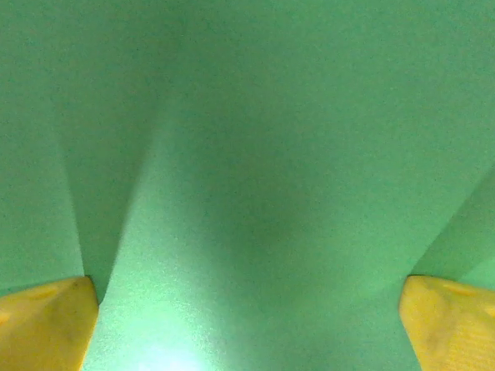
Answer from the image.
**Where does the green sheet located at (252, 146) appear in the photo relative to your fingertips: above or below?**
Above.

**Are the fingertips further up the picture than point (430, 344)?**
Yes.

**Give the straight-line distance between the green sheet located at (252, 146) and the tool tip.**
Around 4.4 cm.

